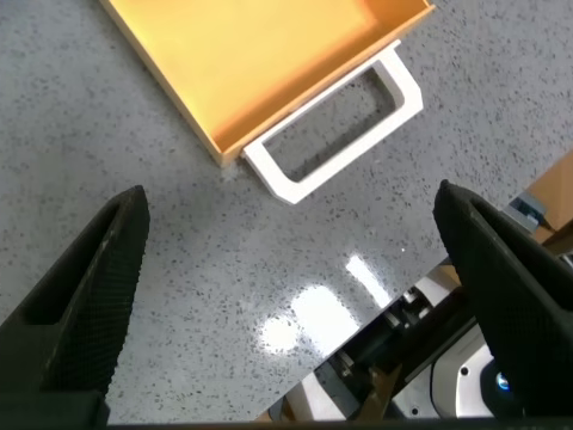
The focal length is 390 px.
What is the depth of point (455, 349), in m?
0.376
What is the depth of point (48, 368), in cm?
6.4
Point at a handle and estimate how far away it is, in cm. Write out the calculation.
Position in the image: (288, 190)
Endpoints: (262, 180), (410, 75)
Size in pixels = √((410 - 262)² + (180 - 75)²) = 181 px
Physical size ≈ 14.7 cm
Distance = focal length · physical size / size in pixels = 390 · 14.7 / 181 = 31.7 cm
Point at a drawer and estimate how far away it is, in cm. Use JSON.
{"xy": [248, 59], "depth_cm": 32.9}
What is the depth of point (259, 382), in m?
0.314
